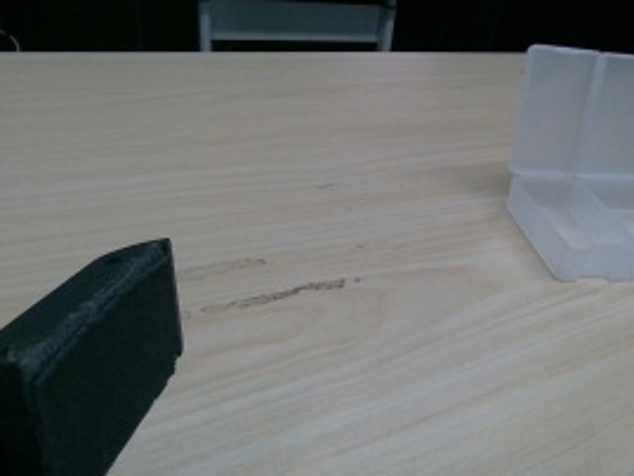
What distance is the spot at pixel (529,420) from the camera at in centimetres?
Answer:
17.5cm
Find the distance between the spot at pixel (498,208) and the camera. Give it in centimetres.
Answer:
29.1cm
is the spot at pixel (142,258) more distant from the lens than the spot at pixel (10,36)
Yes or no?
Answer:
no
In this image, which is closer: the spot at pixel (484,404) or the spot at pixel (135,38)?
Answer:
the spot at pixel (484,404)
